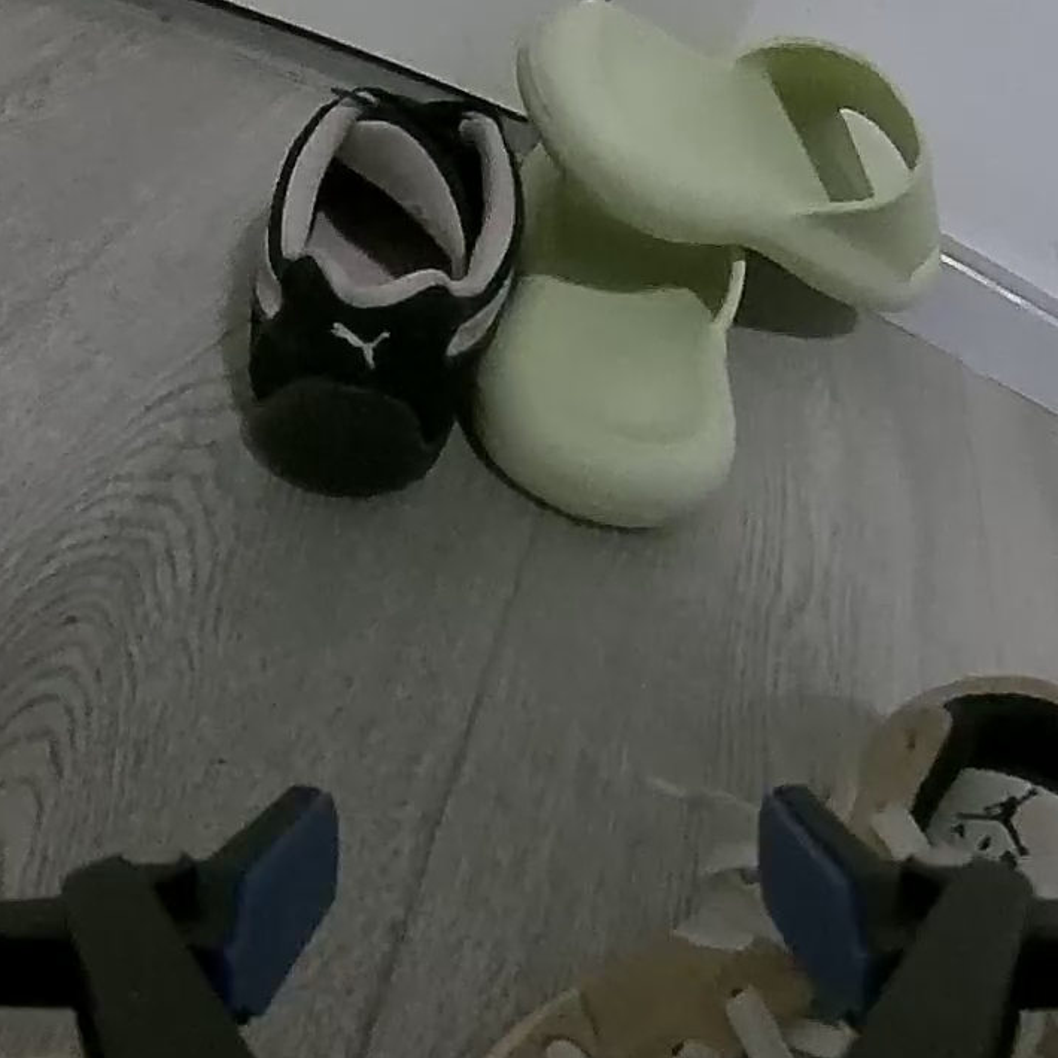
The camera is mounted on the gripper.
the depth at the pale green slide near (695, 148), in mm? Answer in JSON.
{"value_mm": 456}
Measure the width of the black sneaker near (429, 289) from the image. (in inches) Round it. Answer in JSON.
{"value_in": 3}
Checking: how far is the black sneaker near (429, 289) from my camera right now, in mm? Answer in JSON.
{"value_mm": 336}
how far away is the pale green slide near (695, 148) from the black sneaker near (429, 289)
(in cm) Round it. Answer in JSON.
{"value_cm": 18}
